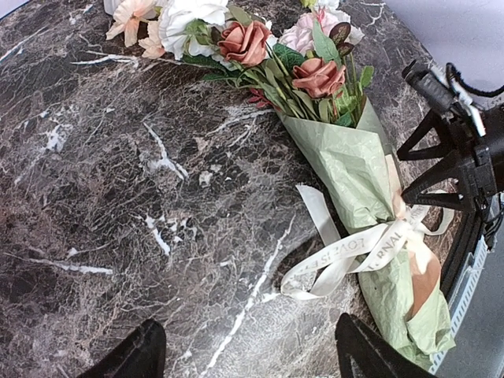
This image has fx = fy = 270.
Q1. Is a left pan the correct fix for the paper wrap near (403,295) being off-centre?
A1. no

Q2. If you stood beside the camera facing the same way as the lens, which side is the paper wrap near (403,295) on, left or right?
A2. right

Q3. Would an arrow drawn from the gripper pointing toward the cream ribbon near (383,239) aim to the left or right?
A3. right

Q4. Reading the camera's view from left to right, is the gripper reached before the cream ribbon near (383,239)?
A4. yes

